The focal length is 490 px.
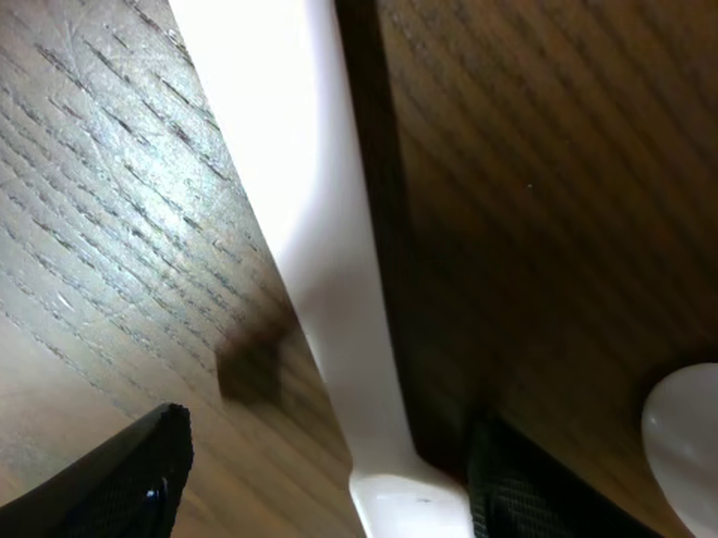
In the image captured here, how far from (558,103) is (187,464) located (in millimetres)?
96

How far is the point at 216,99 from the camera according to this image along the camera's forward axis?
0.237ft

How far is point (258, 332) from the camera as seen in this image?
0.095 metres

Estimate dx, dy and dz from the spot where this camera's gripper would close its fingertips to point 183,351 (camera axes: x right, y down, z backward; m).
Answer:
(-0.030, -0.017, -0.005)

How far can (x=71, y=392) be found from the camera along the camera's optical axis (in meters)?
0.112

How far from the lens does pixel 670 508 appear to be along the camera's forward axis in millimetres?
100

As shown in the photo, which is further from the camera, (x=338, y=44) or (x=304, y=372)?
(x=304, y=372)

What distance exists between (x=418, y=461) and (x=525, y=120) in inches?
2.72

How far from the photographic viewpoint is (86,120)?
7.8 cm

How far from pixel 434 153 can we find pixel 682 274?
1.67 inches

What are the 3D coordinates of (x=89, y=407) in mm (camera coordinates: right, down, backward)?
(-66, 34, -113)

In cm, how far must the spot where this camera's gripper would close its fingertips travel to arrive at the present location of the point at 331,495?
2.8

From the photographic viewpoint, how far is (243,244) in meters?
0.086

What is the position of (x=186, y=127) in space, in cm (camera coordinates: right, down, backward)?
(-2.8, -2.3, -7.7)

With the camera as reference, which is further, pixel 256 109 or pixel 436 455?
pixel 436 455

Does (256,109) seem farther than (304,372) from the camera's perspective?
No

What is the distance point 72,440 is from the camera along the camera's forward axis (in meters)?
0.121

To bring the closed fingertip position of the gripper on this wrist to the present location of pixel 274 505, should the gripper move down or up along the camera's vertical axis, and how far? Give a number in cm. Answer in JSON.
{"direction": "down", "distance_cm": 2.5}

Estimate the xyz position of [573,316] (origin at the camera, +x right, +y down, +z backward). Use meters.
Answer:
(0.035, 0.008, -0.083)

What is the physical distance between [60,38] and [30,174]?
27mm

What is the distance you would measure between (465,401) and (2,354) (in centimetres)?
10.7

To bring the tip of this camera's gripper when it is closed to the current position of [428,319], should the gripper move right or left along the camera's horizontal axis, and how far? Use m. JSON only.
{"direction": "right", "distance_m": 0.019}

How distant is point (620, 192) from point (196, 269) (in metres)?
0.071

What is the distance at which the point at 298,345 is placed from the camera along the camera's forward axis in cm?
9.5

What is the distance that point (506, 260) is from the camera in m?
0.080
